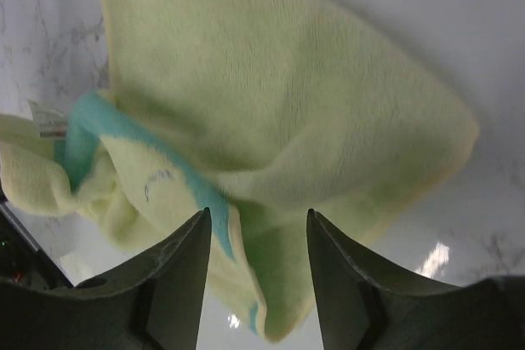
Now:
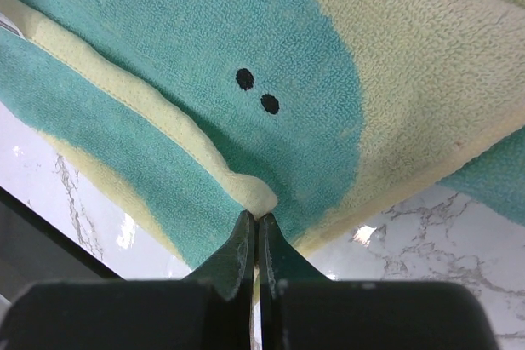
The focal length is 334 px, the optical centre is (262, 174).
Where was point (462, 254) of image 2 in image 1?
out of view
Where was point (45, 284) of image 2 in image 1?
on the gripper
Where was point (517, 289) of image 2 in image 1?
out of view
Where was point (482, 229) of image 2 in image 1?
out of view
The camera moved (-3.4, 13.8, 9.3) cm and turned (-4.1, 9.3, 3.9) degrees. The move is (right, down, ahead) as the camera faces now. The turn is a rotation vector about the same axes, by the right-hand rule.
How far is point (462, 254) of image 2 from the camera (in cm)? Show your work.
Match in image 1: out of view, so can't triangulate
Depth by eye ≈ 13.5 cm
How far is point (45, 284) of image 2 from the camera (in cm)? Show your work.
Match in image 1: it moves with the camera, so can't triangulate
Depth by eye ≈ 3.5 cm
